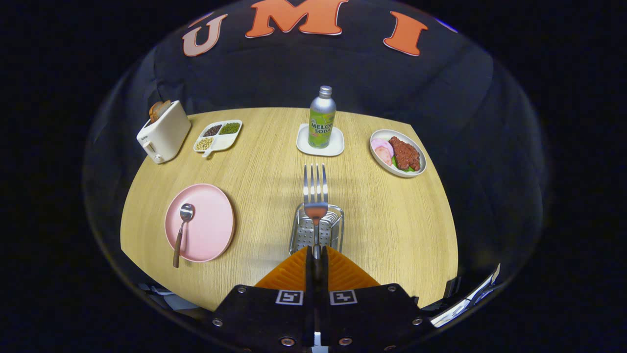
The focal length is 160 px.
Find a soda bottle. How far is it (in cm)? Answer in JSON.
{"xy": [322, 120], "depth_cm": 34.9}
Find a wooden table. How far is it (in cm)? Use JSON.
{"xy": [392, 230], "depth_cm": 32.0}
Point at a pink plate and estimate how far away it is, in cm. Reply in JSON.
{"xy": [210, 225], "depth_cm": 28.7}
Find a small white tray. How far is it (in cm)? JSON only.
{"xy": [337, 144], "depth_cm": 46.2}
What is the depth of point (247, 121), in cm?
51.7
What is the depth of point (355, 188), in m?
0.38
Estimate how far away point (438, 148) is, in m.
0.65
